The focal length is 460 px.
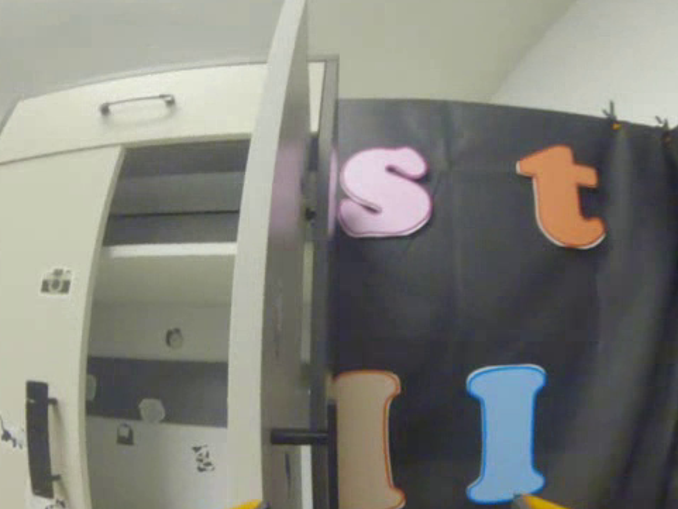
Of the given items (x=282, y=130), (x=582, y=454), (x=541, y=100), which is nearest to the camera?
(x=282, y=130)

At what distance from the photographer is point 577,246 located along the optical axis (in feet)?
2.891

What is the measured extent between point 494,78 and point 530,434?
2392 mm

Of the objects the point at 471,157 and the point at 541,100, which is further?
the point at 541,100

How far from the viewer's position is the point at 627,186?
92.1cm

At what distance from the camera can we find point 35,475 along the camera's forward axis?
330mm

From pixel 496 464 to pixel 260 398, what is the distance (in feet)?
2.424

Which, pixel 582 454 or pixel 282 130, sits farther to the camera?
pixel 582 454

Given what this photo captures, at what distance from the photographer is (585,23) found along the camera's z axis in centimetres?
159.3

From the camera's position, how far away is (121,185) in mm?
652

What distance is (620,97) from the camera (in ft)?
4.281

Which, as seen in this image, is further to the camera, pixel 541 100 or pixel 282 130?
pixel 541 100

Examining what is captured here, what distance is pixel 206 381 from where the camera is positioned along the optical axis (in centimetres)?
73.0

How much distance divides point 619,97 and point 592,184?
2.378ft

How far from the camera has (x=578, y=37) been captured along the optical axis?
1645mm

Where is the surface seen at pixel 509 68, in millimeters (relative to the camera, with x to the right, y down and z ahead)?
(945, -1276, 2315)

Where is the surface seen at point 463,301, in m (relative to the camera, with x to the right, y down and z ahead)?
(0.242, 0.101, 0.855)

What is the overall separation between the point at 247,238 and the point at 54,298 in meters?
0.353

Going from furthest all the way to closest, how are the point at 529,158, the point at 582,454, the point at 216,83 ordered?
the point at 529,158
the point at 582,454
the point at 216,83

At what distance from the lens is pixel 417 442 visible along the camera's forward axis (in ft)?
2.497

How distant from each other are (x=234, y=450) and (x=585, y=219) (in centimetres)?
96.1

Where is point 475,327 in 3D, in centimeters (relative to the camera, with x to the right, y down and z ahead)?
(26.4, 15.8, 83.3)

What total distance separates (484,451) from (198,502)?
54.4 centimetres
